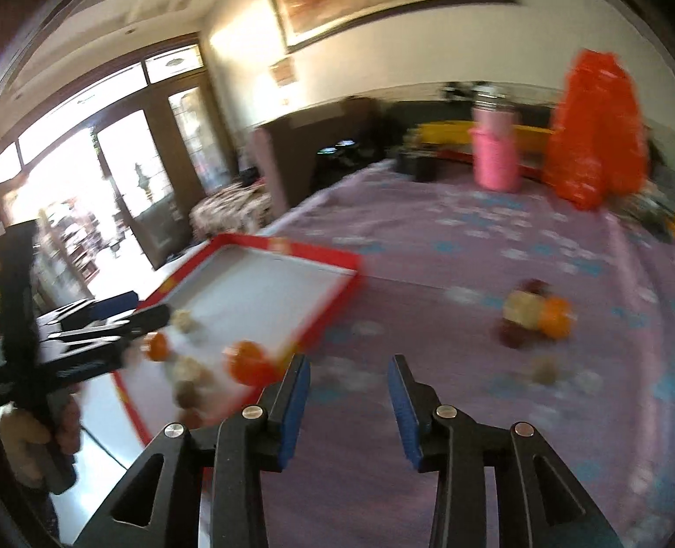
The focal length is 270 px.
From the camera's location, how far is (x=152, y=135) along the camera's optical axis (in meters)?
2.202

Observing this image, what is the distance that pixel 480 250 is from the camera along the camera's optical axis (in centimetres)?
28.1

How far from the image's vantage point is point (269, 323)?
10.13 inches

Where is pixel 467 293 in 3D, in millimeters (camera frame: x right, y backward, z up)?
(124, -235, -18)

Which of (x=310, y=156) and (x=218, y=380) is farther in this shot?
(x=310, y=156)

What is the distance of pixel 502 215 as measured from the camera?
12.91 inches

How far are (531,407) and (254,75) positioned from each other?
127.58 inches

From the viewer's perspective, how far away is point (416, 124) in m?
1.435

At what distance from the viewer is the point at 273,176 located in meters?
1.389

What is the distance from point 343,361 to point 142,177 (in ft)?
10.570

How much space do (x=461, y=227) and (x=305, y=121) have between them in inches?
52.55

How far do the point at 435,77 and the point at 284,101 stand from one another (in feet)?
5.023

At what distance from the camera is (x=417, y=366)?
191 millimetres

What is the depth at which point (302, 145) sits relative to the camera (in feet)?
4.530

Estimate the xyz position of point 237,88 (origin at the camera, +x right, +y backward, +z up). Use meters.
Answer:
(-1.191, -2.462, 2.218)

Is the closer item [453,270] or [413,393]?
[413,393]

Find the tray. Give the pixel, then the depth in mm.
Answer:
(334, 297), 233 mm

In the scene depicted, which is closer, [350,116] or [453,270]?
[453,270]
